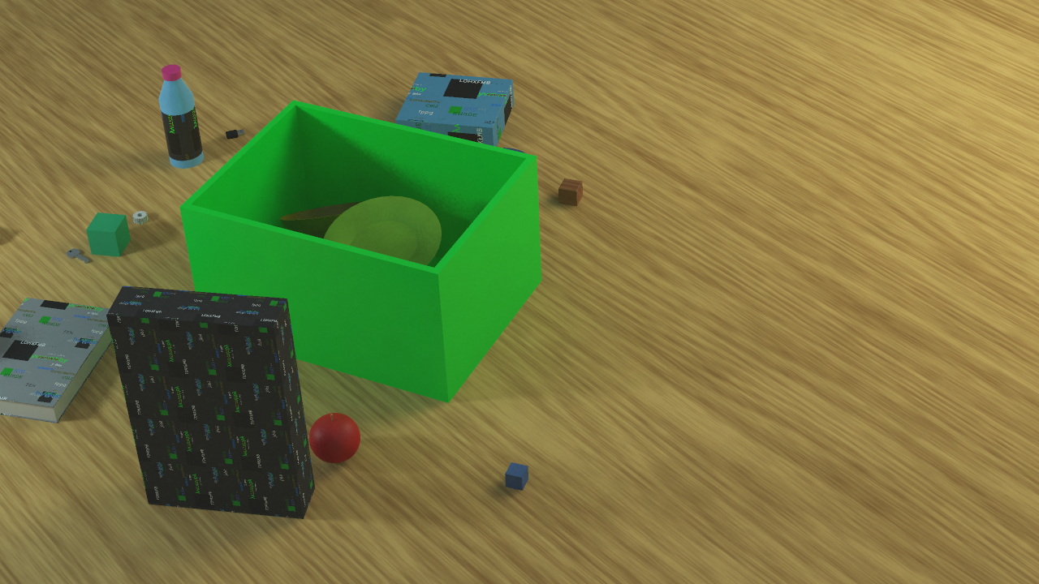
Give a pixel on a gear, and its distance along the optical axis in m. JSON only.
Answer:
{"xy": [140, 217], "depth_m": 2.876}

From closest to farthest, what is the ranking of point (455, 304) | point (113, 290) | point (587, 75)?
point (455, 304) → point (113, 290) → point (587, 75)

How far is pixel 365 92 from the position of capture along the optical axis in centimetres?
316.9

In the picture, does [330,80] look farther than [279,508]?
Yes

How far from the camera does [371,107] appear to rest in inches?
123.22

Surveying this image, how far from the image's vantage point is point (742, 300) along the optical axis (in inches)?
104.99

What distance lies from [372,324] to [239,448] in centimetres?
29.3

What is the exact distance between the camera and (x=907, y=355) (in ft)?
8.378

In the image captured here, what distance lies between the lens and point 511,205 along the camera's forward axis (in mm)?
2550

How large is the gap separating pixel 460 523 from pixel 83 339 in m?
0.652

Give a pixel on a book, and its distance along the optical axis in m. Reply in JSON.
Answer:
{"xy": [49, 356], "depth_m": 2.580}

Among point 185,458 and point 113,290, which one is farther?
point 113,290

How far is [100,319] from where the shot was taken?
2.642 m

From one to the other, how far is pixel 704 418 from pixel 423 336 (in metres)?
0.392

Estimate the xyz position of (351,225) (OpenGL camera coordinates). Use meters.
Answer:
(-0.238, 0.094, -2.608)

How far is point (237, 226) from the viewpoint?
249.5cm

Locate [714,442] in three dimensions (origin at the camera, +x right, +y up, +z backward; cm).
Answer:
(25.7, -19.8, -242.8)

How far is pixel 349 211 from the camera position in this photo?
2619 millimetres

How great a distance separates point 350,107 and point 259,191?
48.4 cm
